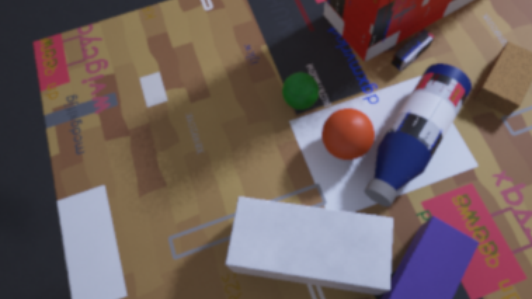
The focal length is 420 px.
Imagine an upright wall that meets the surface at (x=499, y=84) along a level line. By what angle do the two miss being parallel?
89 degrees
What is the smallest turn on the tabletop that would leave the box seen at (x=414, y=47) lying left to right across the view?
43 degrees
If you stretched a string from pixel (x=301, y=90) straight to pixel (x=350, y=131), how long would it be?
0.077 m
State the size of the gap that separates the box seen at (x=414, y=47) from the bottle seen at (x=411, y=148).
0.024 m
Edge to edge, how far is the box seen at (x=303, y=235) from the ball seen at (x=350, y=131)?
0.065 m
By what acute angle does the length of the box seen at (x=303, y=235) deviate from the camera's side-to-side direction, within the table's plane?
9 degrees
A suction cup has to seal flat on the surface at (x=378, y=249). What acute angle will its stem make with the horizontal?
90 degrees
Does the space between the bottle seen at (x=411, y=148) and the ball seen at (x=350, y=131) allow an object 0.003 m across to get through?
Yes
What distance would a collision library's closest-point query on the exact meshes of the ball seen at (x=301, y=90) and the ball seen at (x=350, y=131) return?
0.028 m
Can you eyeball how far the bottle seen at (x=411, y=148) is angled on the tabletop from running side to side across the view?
56 degrees
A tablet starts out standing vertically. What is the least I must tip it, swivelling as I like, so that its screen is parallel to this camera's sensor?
67 degrees
